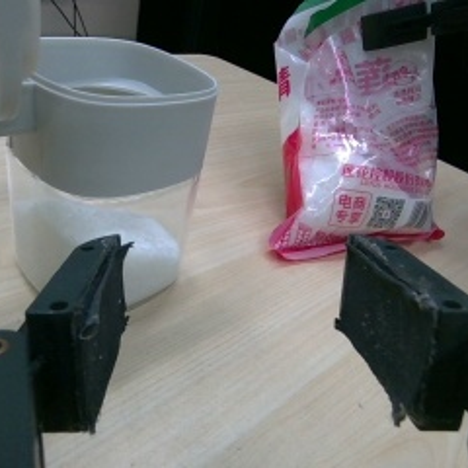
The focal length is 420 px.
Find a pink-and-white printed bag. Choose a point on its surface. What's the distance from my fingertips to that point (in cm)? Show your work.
Where the fingertips would meet: pixel (237, 262), depth: about 11.4 cm
Pink-and-white printed bag: pixel (361, 147), depth: about 28.2 cm
Forward = object depth - fingertip depth = 28.2 - 11.4 = 16.8 cm
Right of the fingertips: about 9.8 cm
Down from the fingertips: about -6.6 cm
Total distance = sqrt(forward^2 + right^2 + down^2) = sqrt(16.8^2 + 9.8^2 + (-6.6)^2) = 20.5 cm
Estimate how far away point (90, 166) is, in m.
0.15
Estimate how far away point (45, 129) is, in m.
0.14
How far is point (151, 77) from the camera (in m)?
0.20
